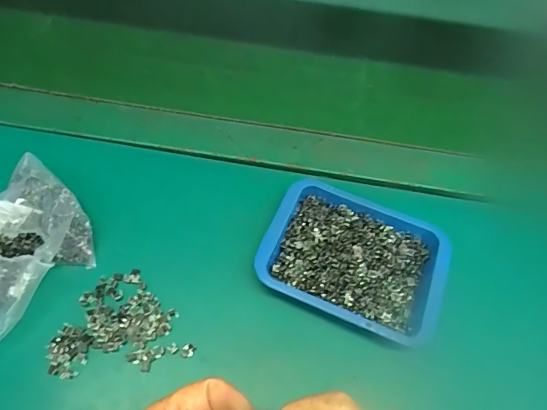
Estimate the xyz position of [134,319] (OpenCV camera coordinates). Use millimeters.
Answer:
(-114, 94, 331)

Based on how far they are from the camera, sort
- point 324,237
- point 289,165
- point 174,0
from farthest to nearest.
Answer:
point 174,0, point 289,165, point 324,237

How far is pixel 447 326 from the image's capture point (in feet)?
1.514

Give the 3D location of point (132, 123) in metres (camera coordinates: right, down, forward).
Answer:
(-0.153, -0.089, 0.438)

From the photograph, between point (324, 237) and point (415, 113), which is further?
point (415, 113)

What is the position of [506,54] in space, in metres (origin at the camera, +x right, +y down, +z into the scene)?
(0.408, -0.263, 0.714)

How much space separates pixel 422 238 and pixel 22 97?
18.14 inches

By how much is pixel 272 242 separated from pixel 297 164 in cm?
10.5

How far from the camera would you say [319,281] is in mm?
352

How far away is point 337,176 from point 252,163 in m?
0.090

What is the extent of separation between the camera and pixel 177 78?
526 mm

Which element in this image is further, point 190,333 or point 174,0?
point 174,0

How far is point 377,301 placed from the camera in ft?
1.147

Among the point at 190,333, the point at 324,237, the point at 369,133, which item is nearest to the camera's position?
the point at 190,333

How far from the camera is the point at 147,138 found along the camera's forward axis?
1.410 ft

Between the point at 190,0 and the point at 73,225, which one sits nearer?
the point at 73,225

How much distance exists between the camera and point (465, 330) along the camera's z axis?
1.494ft

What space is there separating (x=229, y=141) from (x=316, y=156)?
9.4 cm

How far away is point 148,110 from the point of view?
1.458ft

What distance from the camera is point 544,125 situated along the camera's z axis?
1.603ft

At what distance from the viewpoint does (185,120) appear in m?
0.438

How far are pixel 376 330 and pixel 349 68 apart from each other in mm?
335

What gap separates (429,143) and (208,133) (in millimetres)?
254
